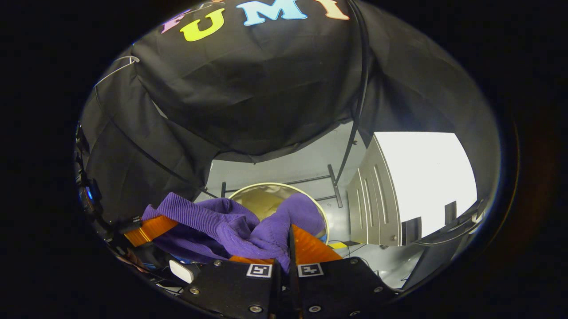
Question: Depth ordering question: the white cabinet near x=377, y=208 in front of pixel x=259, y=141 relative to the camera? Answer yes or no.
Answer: yes

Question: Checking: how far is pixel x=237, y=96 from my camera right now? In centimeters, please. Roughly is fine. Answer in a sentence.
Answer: Seen from the camera, pixel x=237, y=96 lies at a depth of 70 cm.

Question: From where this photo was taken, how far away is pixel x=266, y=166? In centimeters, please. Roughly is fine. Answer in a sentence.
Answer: In camera coordinates, pixel x=266, y=166 has a depth of 102 cm.

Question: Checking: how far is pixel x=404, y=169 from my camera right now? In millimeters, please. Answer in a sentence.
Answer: The range from the camera to pixel x=404, y=169 is 257 mm.

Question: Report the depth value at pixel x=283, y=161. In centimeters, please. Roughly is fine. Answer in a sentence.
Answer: The estimated depth of pixel x=283, y=161 from the camera is 100 cm.

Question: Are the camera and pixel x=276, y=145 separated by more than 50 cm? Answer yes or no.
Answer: yes

